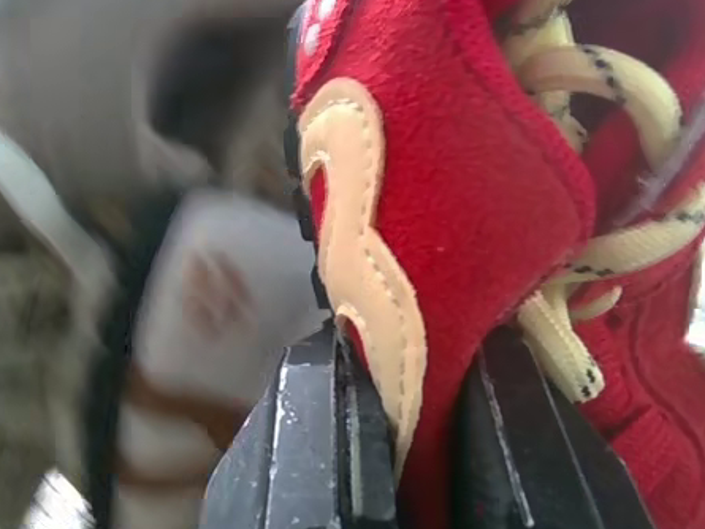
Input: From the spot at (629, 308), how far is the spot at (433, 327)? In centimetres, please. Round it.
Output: 4 centimetres
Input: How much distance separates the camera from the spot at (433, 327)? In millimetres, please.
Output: 68 millimetres
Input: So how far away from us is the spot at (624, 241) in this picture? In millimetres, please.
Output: 80 millimetres
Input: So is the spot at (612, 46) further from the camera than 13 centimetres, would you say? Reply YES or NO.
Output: NO
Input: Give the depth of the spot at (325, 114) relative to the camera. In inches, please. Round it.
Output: 3 inches
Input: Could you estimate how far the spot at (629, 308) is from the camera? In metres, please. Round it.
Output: 0.10 metres
